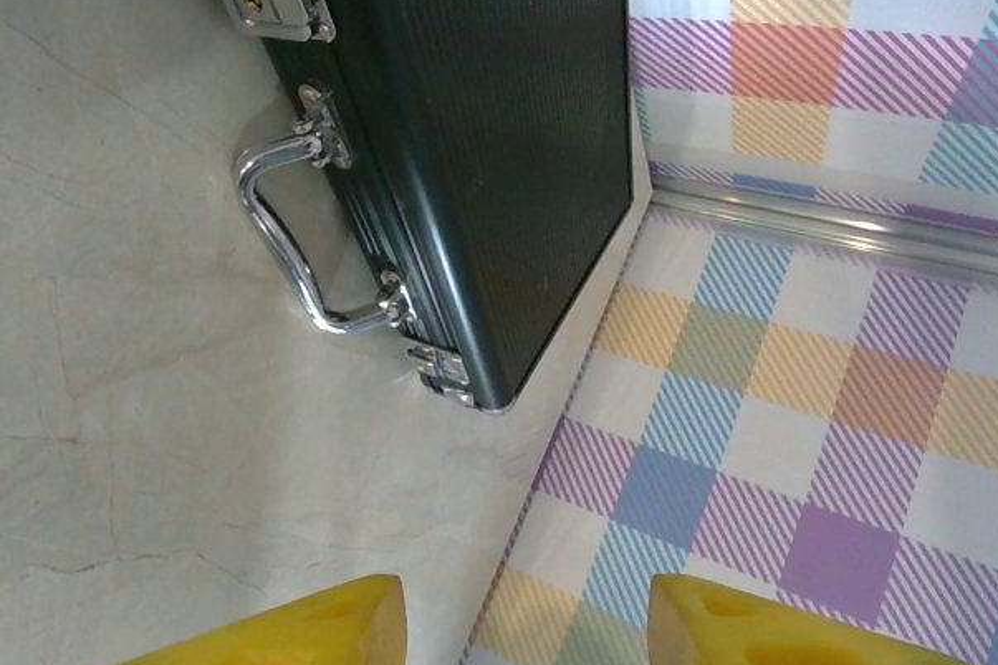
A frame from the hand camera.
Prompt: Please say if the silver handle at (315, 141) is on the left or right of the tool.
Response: It's left for the silver handle at (315, 141).

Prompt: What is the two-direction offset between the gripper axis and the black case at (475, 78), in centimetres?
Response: It's 1.8 cm to the left and 6.1 cm up in the gripper's frame.

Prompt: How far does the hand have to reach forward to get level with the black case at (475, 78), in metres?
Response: About 0.211 m, forward only.

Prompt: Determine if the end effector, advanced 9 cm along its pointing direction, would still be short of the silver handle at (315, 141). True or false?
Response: true

